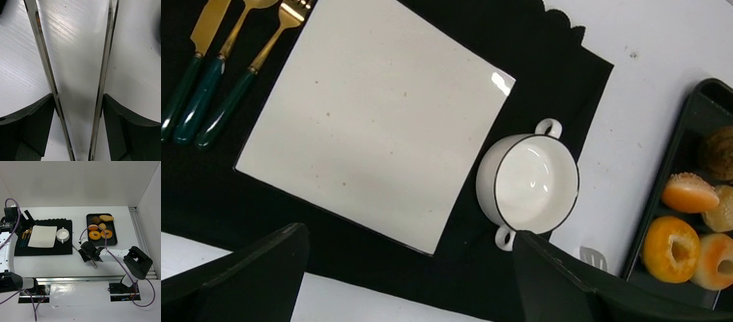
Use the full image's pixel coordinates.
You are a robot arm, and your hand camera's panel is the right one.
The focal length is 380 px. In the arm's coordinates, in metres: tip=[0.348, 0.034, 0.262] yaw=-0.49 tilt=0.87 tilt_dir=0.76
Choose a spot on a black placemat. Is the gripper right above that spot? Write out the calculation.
Black placemat: pixel (172, 179)
Where the gripper would land: (335, 192)
Offset right in the image ≈ -0.140 m
Offset up in the image ≈ 0.014 m
Image right, in the arm's axes = (cos(yaw), sin(yaw)) = (cos(-0.49), sin(-0.49)) = (0.882, -0.471)
Image up, in the arm's axes = (-sin(yaw), cos(yaw)) = (0.471, 0.882)
Move = offset right · image right + offset up · image up = -0.140 · (0.882, -0.471) + 0.014 · (0.471, 0.882) = (-0.117, 0.078) m
Goal = tip + move = (0.348, 0.034) + (-0.117, 0.078) = (0.231, 0.112) m
Length of the move = √((-0.117)² + 0.078²) = 0.141 m
Lined up (within 0.02 m)? 0.141 ≥ 0.02, so no
